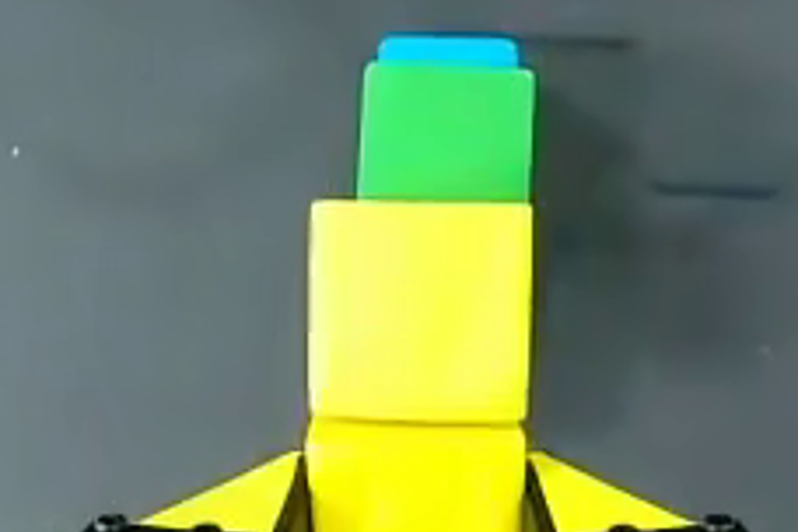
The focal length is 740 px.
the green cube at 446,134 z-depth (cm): 12.8
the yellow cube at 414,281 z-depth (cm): 10.2
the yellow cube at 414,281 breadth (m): 0.031
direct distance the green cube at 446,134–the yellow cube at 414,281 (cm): 3.5
